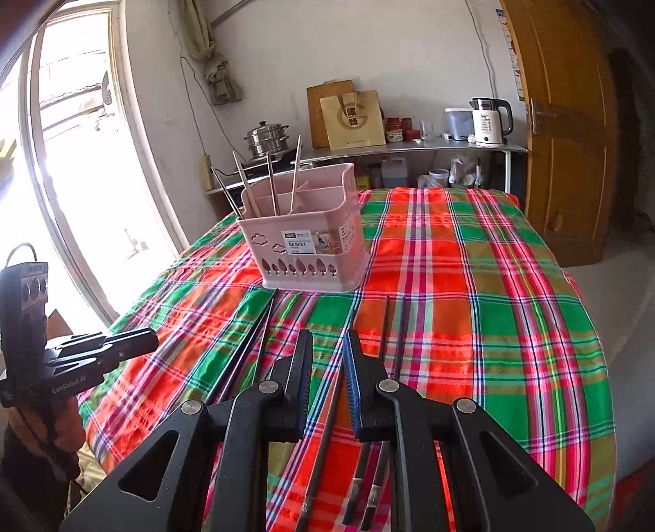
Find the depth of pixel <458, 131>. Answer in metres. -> 1.064 m
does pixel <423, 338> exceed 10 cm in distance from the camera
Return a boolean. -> true
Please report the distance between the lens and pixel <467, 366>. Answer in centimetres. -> 18.8 cm
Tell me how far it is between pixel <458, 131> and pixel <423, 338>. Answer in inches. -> 52.6 in
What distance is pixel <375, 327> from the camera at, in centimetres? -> 25.5 cm
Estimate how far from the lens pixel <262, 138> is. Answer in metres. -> 1.305 m
